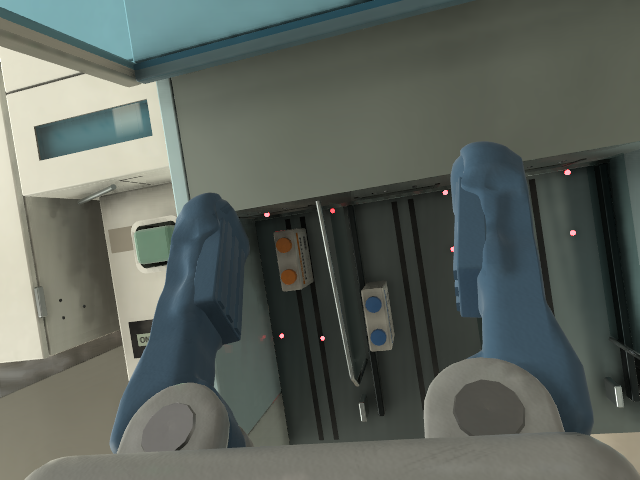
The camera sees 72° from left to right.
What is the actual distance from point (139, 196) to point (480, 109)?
0.54 m

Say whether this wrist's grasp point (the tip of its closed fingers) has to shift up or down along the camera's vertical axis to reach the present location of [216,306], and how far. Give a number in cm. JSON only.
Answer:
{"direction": "down", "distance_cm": 2.5}

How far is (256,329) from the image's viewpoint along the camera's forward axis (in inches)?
25.14

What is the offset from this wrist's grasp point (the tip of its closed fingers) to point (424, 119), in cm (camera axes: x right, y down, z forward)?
(9.9, -11.1, 32.1)

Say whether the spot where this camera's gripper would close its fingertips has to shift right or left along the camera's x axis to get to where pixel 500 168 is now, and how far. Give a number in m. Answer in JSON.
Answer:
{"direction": "right", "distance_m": 0.034}

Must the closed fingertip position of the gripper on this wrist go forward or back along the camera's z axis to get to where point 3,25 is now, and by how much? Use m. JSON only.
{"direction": "forward", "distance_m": 0.182}

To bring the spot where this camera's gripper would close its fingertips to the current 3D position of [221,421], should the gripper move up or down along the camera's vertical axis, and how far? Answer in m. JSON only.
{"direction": "down", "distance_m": 0.040}

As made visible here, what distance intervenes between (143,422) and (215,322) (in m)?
0.03

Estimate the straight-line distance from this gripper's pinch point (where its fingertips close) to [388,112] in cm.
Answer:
35.6

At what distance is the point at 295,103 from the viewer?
47.1 centimetres

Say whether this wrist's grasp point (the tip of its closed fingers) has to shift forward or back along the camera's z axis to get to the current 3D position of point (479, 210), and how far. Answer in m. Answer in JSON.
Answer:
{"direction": "back", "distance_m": 0.029}

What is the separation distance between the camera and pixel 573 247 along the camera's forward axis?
0.60 meters

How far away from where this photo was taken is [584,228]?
1.948 feet

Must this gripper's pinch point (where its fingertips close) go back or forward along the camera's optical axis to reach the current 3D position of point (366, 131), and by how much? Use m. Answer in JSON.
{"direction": "forward", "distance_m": 0.334}

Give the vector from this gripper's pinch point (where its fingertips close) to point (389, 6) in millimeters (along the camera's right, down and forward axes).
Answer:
(56, -198, 270)

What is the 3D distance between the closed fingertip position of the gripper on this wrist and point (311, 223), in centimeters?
55.3

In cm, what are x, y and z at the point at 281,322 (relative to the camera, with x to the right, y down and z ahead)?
(-6.1, 13.0, 69.3)

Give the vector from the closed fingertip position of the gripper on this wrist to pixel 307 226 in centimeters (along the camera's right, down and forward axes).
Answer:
(-2.5, -1.1, 55.4)

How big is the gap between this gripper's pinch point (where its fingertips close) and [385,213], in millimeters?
536

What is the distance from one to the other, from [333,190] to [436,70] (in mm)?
157
